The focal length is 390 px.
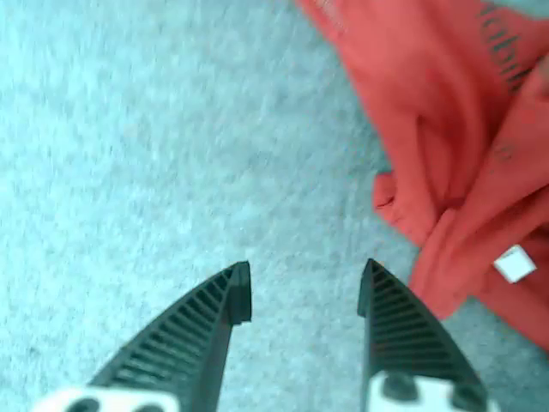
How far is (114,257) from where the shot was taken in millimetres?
291

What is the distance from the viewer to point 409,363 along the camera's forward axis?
8.5 cm

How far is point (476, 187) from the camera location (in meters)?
0.23

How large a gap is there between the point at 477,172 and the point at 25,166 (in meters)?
0.32

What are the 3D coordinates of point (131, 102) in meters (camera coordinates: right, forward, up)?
(-0.102, 0.281, 0.075)

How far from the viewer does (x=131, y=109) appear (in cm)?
28.2

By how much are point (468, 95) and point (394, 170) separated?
0.197 feet

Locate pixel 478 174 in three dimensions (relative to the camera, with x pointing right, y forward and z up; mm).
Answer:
(124, 234, 19)

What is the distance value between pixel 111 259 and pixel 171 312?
210mm

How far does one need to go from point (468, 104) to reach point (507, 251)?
9.3 centimetres

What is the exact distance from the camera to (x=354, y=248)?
0.26 meters

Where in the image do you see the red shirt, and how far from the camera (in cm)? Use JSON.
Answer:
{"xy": [463, 164], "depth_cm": 23.9}

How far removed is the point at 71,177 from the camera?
29.3cm

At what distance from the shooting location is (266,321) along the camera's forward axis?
0.28m

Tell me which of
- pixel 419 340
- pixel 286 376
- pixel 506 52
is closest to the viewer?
pixel 419 340

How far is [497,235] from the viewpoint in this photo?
235 mm

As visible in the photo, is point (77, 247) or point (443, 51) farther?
point (77, 247)

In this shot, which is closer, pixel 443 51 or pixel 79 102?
pixel 443 51
